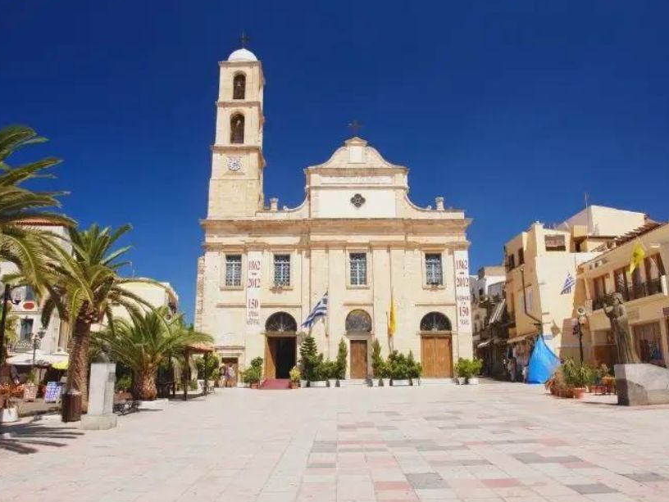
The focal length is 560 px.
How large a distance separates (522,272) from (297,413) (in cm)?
2330

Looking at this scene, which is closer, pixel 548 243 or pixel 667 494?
pixel 667 494

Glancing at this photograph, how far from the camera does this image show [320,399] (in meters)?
20.9

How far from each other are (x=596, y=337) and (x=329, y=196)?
17.1 metres

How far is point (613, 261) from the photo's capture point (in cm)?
2812

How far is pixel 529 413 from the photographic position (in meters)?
13.8

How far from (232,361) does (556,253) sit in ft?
64.8

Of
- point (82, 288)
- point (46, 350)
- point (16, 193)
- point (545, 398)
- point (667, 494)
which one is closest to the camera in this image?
point (667, 494)

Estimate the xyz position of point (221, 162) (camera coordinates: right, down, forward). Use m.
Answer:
(-7.05, -5.54, 34.87)

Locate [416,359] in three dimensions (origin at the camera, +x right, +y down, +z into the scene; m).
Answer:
(4.67, 6.20, 31.89)

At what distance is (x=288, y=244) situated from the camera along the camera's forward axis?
3354 centimetres

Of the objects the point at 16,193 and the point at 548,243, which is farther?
the point at 548,243

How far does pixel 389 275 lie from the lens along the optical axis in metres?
32.9

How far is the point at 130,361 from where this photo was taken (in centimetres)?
1831

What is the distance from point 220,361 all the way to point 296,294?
18.8 feet

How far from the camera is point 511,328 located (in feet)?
122

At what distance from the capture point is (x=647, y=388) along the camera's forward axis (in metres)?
14.6

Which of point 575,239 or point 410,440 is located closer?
point 410,440

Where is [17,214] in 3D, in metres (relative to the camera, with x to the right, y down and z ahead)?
(-5.47, -0.62, 9.62)

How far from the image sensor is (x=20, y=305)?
1221 inches

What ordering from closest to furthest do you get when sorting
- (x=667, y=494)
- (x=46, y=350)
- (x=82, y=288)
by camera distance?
1. (x=667, y=494)
2. (x=82, y=288)
3. (x=46, y=350)

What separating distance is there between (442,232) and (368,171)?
5.85 metres

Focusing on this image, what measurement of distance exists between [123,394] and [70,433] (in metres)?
7.89
